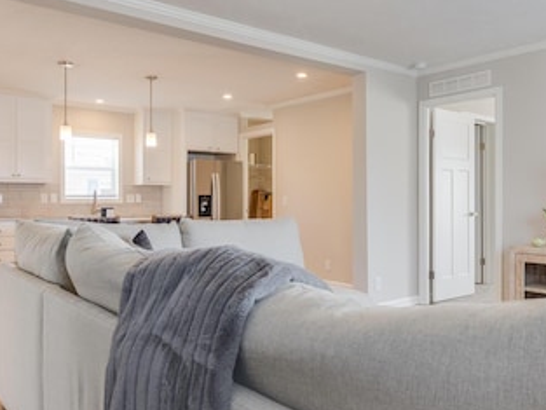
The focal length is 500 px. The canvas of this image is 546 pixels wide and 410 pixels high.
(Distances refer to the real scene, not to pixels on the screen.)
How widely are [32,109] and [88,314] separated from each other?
17.7 feet

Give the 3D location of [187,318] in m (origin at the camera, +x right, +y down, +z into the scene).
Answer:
(-0.17, 0.22, 0.98)

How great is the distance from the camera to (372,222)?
4.58 metres

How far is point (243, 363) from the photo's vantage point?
0.91 m

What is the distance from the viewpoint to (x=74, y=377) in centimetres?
153

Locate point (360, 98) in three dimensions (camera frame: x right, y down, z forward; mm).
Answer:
(821, -1001, 4683)

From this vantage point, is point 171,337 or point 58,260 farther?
point 58,260

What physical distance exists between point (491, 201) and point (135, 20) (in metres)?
5.07

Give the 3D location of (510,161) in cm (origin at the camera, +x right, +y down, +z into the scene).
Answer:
(207, -38, 434)

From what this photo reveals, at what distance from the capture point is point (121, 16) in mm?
3165

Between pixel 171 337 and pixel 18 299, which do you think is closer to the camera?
pixel 171 337

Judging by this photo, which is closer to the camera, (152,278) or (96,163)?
(152,278)

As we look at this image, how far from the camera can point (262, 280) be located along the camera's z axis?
0.97 meters

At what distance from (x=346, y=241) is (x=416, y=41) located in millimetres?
2547

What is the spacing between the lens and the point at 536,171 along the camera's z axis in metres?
4.17

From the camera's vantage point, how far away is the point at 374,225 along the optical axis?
459 cm

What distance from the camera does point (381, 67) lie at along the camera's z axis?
4698 millimetres

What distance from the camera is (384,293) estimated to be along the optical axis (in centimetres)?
471

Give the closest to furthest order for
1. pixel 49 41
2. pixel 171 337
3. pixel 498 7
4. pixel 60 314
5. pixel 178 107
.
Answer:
pixel 171 337 → pixel 60 314 → pixel 498 7 → pixel 49 41 → pixel 178 107

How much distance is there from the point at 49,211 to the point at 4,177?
2.53 feet

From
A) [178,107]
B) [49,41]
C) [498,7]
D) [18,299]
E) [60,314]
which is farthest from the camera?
[178,107]

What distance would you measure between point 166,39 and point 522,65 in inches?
118

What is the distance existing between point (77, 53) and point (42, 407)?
11.0ft
